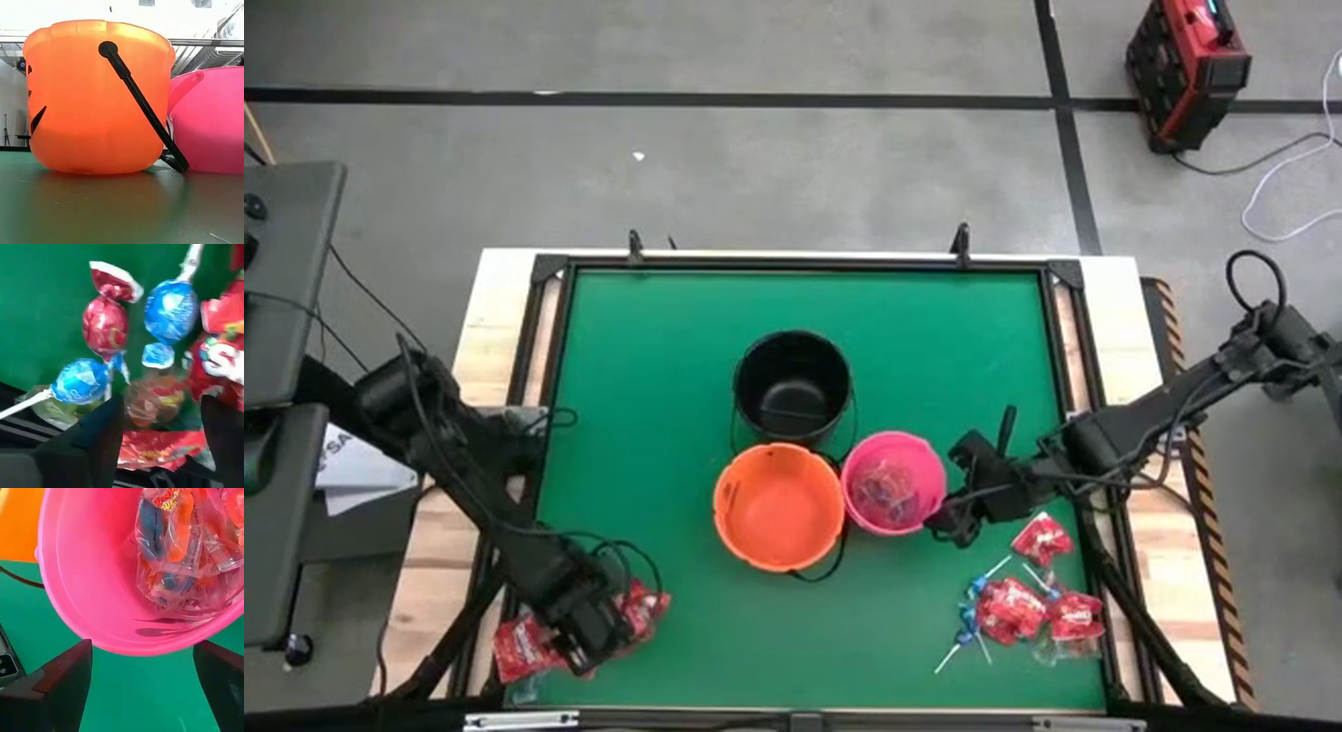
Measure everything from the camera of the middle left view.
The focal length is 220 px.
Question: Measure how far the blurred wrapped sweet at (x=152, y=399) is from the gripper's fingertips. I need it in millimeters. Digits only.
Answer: 9

